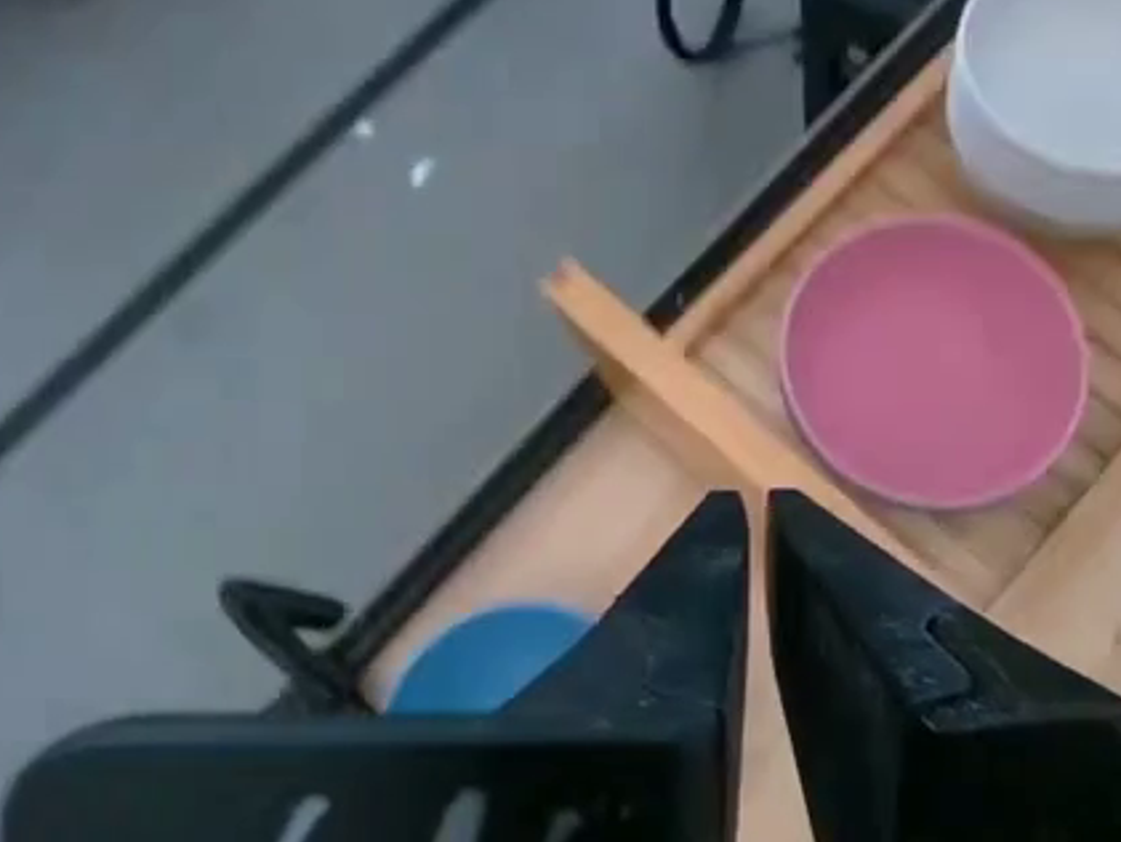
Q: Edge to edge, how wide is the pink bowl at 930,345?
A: ~0.148 m
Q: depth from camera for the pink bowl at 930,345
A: ~0.464 m
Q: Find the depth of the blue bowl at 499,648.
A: ~0.442 m
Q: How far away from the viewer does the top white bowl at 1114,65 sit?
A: ~0.469 m
